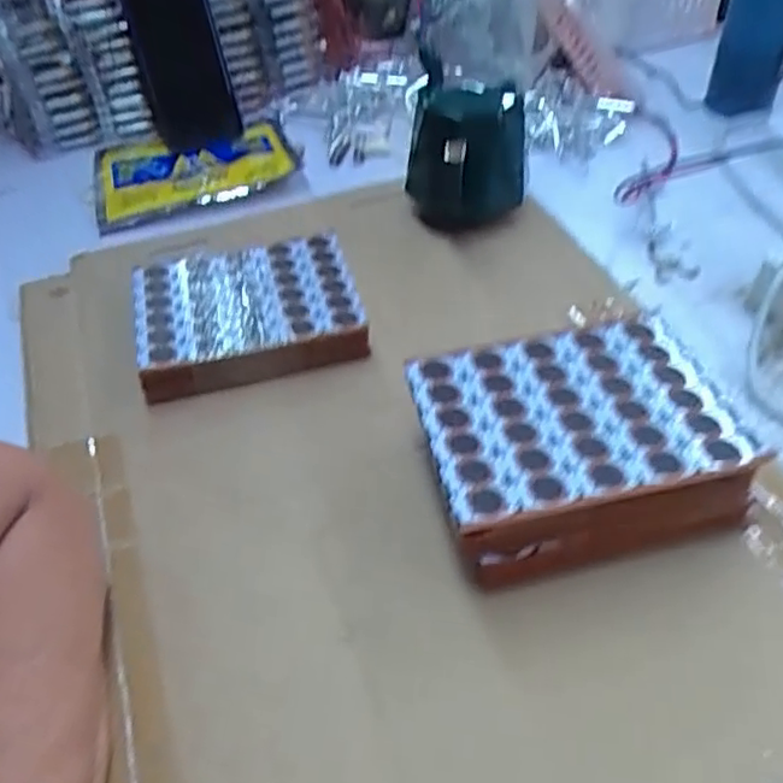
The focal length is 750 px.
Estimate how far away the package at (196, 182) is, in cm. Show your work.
Edges: (94, 205), (299, 153)
Real span ≈ 20.2 cm
Span in the image = √((299 − 94)² + (205 − 153)²) = 211 px
Depth = focal length × real span ÷ span in the image = 750 × 20.2 ÷ 211 = 71.8 cm
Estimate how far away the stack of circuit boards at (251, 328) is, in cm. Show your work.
Edges: (135, 343), (359, 295)
Real span ≈ 16.3 cm
Span in the image = √((359 − 135)² + (343 − 295)²) = 229 px
Depth = focal length × real span ÷ span in the image = 750 × 16.3 ÷ 229 = 53.4 cm
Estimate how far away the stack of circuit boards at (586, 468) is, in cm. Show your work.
Edges: (453, 533), (770, 451)
Real span ≈ 18.0 cm
Span in the image = √((770 − 453)² + (533 − 451)²) = 327 px
Depth = focal length × real span ÷ span in the image = 750 × 18.0 ÷ 327 = 41.3 cm
